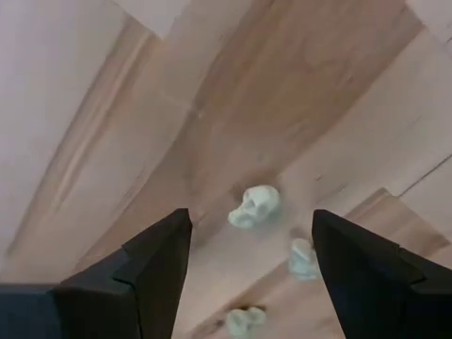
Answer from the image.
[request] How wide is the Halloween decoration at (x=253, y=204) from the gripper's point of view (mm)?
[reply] 14
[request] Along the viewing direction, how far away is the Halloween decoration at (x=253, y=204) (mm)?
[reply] 119
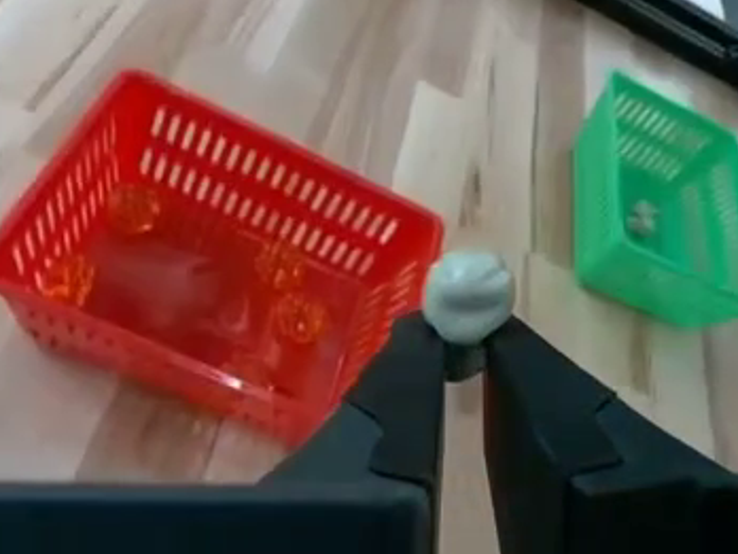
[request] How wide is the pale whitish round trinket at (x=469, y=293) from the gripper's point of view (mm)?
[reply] 13
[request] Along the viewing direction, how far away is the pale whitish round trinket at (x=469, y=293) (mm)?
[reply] 97
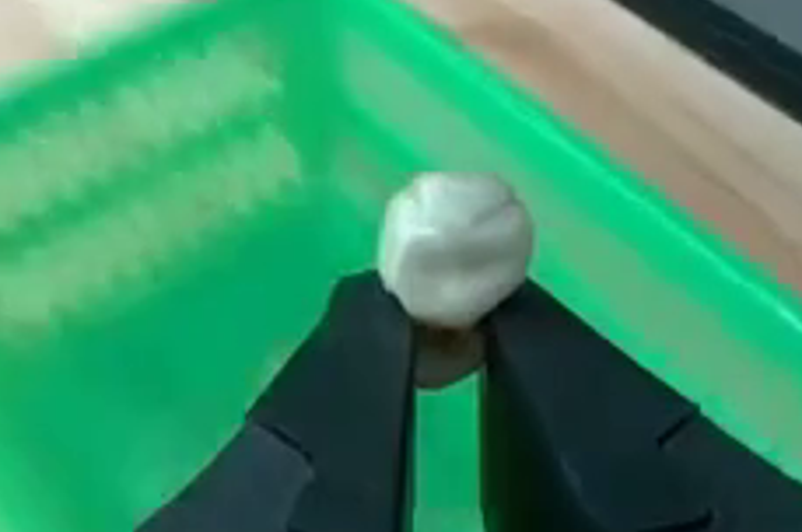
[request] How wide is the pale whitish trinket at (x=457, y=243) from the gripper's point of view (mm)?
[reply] 13
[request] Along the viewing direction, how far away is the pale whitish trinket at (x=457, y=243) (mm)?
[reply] 97
